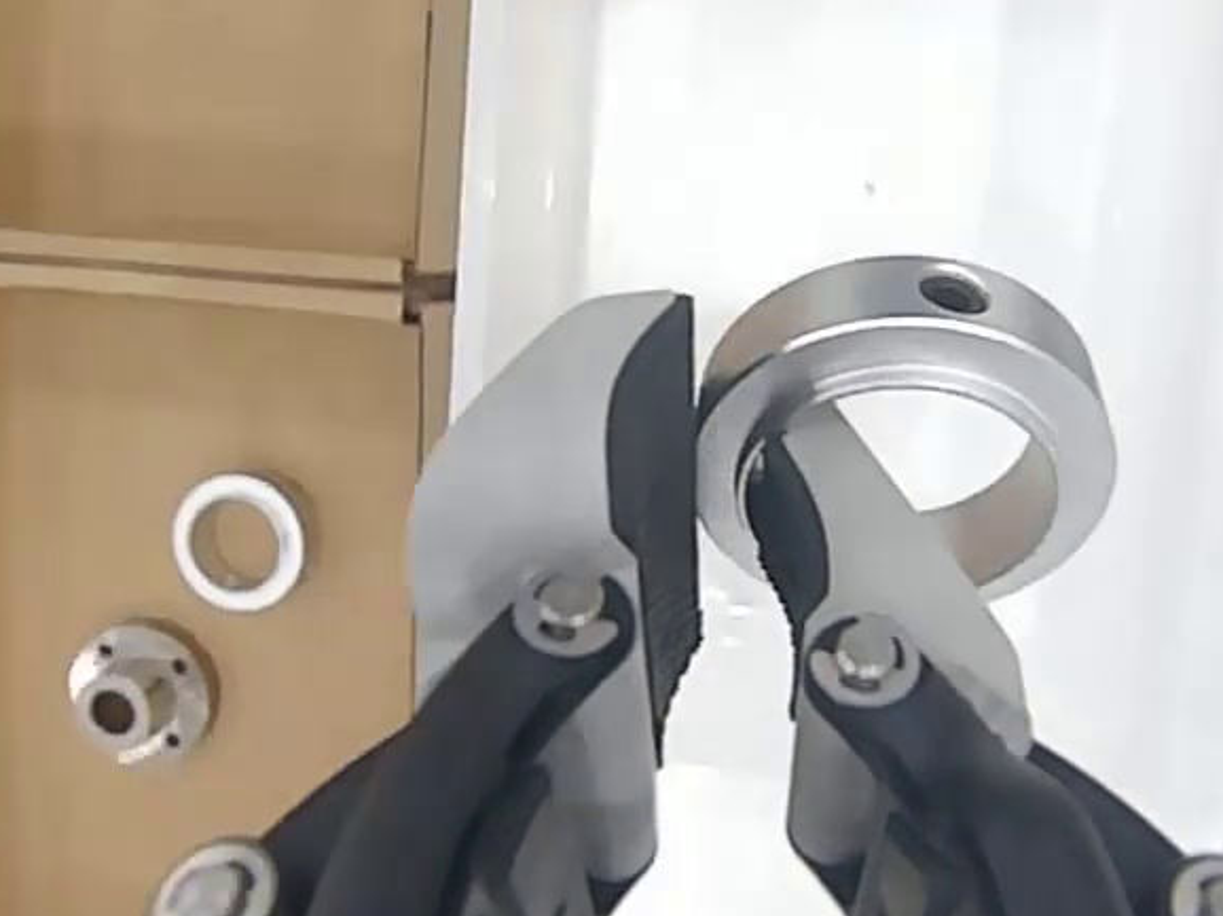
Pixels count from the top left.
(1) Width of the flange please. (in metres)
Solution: 0.057
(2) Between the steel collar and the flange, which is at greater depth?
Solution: flange
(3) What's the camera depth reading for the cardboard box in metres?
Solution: 0.355
